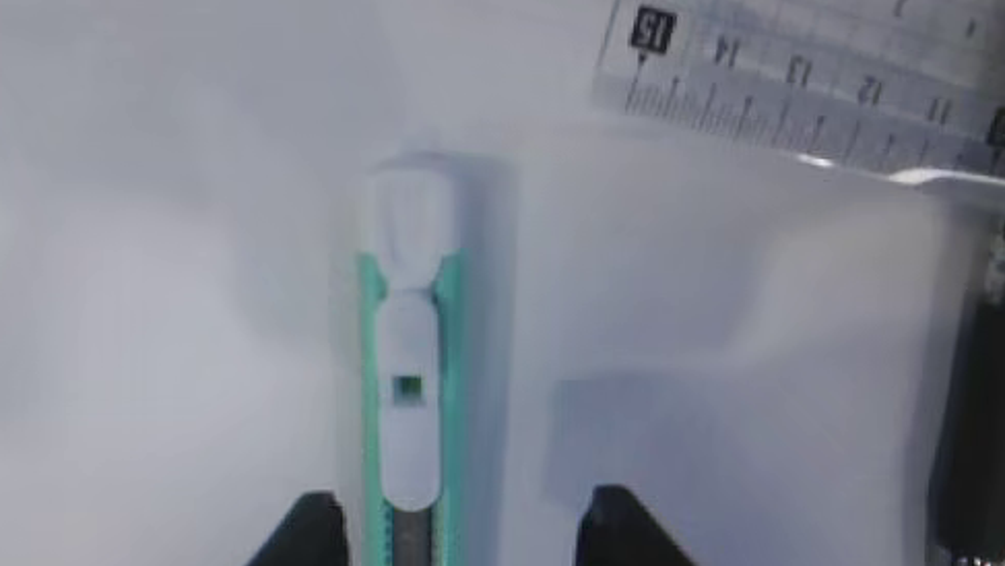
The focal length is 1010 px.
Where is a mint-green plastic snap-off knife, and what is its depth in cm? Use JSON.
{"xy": [411, 273], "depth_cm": 14.5}
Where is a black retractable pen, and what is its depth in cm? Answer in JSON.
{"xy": [1003, 372], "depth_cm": 14.5}
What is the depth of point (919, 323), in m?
0.15
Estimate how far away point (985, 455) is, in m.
0.15
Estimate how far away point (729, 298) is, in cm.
15.3
